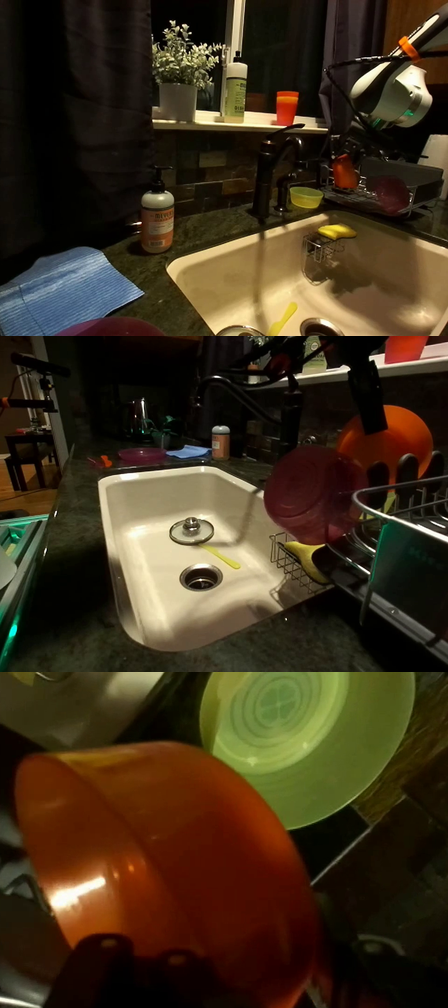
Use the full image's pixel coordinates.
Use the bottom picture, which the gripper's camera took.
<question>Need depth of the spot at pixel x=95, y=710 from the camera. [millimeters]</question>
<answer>304 mm</answer>
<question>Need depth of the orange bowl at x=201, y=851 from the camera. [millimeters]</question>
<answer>124 mm</answer>
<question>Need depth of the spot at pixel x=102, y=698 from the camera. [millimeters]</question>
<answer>303 mm</answer>
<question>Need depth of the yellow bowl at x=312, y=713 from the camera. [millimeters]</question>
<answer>320 mm</answer>
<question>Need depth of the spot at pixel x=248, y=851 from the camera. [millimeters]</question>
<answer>131 mm</answer>
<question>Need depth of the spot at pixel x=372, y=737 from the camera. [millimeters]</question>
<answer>313 mm</answer>
